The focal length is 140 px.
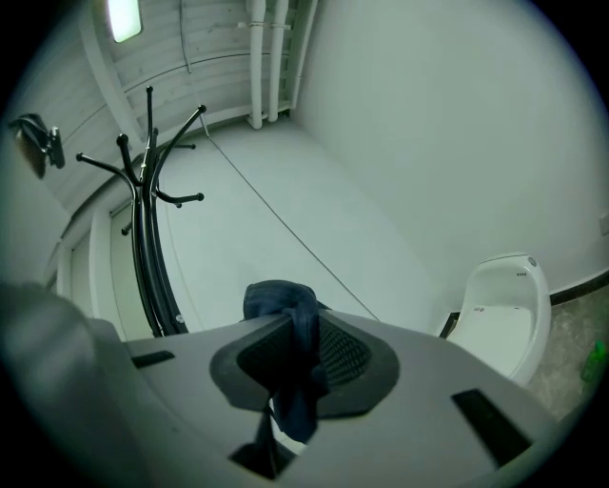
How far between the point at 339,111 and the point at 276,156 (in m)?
0.656

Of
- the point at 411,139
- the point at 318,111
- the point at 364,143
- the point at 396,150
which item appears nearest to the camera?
the point at 411,139

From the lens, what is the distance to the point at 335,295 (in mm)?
760

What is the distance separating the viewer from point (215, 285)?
0.672 metres

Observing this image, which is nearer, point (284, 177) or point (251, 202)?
point (251, 202)

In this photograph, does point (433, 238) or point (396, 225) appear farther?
point (396, 225)

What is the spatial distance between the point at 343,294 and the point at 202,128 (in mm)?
2024

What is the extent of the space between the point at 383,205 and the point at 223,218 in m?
1.207

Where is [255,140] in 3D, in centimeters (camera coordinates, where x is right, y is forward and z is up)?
(-48.1, 115.9, 95.6)

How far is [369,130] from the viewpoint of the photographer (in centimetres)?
84.2

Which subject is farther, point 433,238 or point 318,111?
point 318,111

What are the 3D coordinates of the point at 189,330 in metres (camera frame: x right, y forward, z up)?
(-0.606, 0.553, -0.464)

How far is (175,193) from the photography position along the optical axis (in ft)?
2.708

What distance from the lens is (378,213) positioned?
41.17 inches

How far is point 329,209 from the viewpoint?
0.976m

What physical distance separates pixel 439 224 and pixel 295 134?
1.515 meters

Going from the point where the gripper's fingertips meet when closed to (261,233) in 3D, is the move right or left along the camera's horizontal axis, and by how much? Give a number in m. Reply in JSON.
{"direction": "left", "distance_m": 0.259}

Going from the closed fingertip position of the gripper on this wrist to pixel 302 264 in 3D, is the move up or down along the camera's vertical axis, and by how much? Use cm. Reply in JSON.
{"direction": "down", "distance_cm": 7.8}

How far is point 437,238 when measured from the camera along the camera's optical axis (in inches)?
31.93

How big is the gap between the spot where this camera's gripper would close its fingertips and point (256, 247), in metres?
0.737

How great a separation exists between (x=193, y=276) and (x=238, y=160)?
934mm

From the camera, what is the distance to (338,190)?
1063mm

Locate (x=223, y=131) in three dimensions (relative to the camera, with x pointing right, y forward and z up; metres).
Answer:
(-0.876, 1.169, 1.163)

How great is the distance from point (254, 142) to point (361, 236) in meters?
1.256

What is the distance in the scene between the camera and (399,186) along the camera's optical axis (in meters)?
0.899

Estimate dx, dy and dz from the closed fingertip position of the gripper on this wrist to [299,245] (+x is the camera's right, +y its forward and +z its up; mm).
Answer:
(-33, 732, 28)

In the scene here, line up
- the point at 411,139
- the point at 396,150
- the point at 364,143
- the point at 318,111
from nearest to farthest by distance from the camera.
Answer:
the point at 411,139 < the point at 396,150 < the point at 364,143 < the point at 318,111
